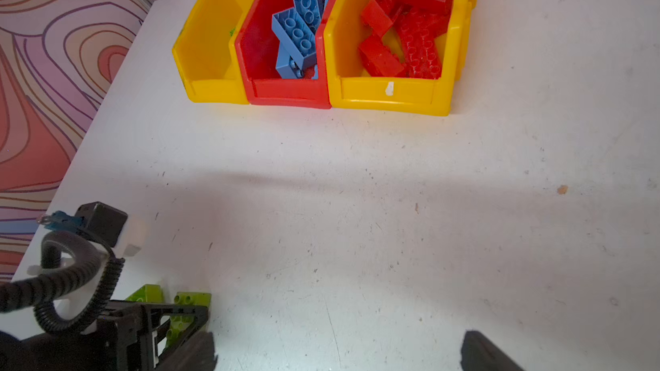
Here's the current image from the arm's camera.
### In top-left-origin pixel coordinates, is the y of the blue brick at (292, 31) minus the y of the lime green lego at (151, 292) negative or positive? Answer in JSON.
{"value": "negative"}

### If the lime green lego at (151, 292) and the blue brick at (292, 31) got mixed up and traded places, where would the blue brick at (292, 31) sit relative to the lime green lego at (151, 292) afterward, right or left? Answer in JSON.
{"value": "left"}

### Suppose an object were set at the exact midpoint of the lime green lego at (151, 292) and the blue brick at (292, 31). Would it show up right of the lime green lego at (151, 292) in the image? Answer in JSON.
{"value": "yes"}

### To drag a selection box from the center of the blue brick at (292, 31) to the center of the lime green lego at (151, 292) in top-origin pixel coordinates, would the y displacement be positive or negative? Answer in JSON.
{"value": "positive"}

